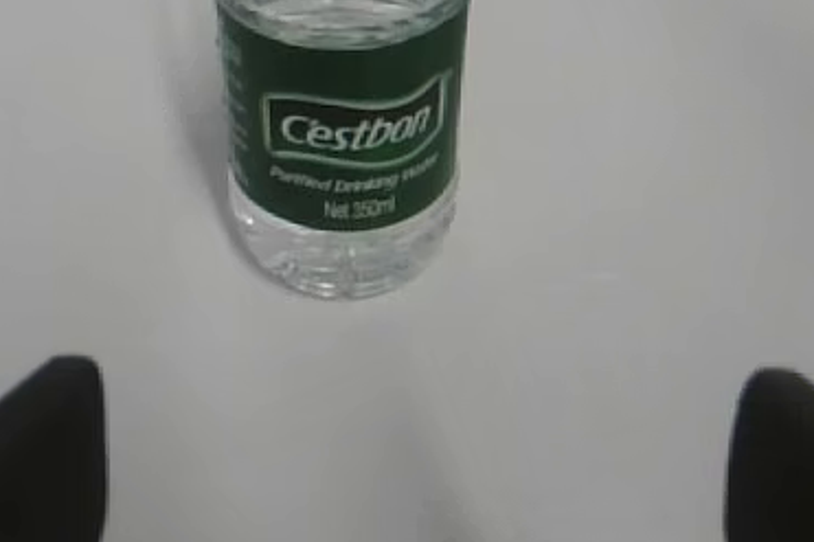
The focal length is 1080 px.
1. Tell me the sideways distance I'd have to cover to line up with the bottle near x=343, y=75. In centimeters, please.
Close to 1.6 centimeters left.
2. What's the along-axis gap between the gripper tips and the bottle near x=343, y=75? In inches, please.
About 4.4 inches.
